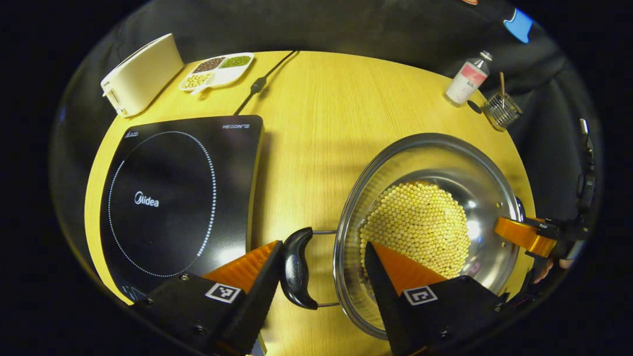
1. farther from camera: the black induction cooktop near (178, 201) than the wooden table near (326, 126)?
no
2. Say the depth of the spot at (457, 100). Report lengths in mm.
about 290 millimetres
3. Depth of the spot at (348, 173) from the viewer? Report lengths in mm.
about 234 millimetres
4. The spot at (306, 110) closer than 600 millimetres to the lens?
yes
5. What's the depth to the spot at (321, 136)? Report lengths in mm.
about 254 millimetres
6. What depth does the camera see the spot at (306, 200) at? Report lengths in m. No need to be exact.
about 0.22 metres
